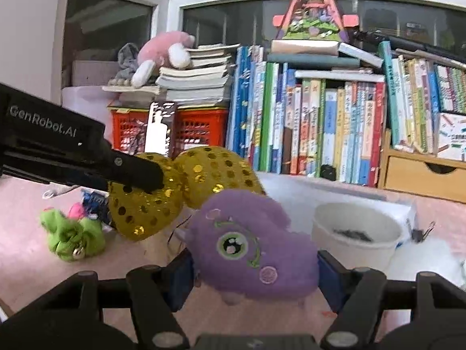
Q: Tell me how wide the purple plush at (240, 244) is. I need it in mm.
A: It's about 52 mm across.
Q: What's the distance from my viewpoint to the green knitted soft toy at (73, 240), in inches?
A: Roughly 10.5 in from the viewpoint.
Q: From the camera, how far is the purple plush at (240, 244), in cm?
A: Close to 11.9 cm.
